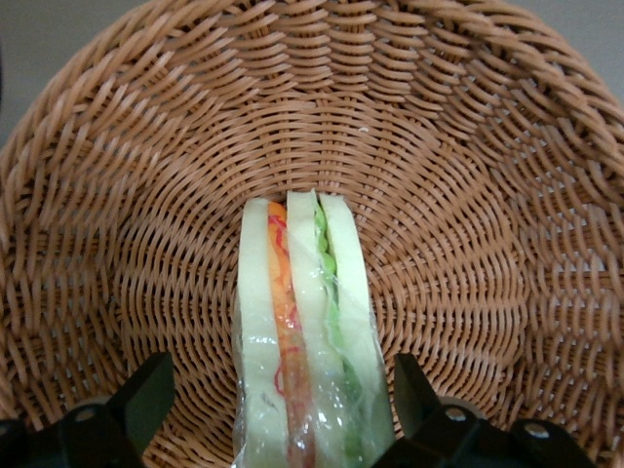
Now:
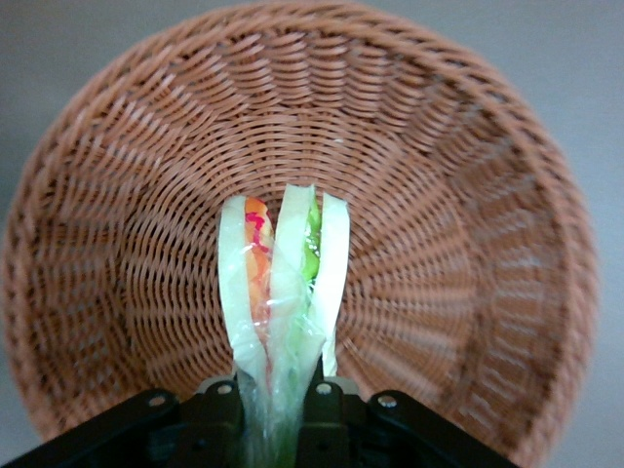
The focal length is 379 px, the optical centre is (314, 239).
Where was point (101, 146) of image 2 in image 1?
[87, 139]
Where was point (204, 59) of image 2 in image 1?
[207, 33]
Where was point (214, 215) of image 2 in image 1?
[221, 219]
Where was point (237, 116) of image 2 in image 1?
[246, 103]
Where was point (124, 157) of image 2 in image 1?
[115, 152]
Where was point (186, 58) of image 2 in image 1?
[186, 30]
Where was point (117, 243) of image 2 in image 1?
[110, 252]
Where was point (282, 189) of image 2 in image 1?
[299, 187]
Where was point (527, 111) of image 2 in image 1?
[597, 84]
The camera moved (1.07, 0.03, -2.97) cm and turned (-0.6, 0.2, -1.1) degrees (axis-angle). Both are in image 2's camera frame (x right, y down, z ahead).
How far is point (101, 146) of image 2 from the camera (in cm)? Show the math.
Same point in image 1: (87, 139)
Lens distortion: small
With the camera's turn undone = (87, 139) rotated by (0.6, -0.2, 1.1) degrees = (87, 130)
Parallax in y = 130 - 146 = -16 px
Pixels from centre = 130 - 239 = -109 px
Depth = (focal length * move down - pixels from centre * move ahead) / parallax = (379 * 0.03 - (-109) * (-2.97)) / (-16) = (11.37 - 323.73) / (-16) = -312.36 / (-16) = 19.5 cm
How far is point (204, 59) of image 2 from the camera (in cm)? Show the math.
Same point in image 1: (207, 33)
Lens distortion: small
With the camera's turn undone = (207, 33) rotated by (0.6, -0.2, 1.1) degrees = (209, 26)
Parallax in y = 26 - 59 = -33 px
Pixels from centre = 26 - 239 = -213 px
Depth = (focal length * move down - pixels from centre * move ahead) / parallax = (379 * 0.03 - (-213) * (-2.97)) / (-33) = (11.37 - 632.61) / (-33) = -621.24 / (-33) = 18.8 cm
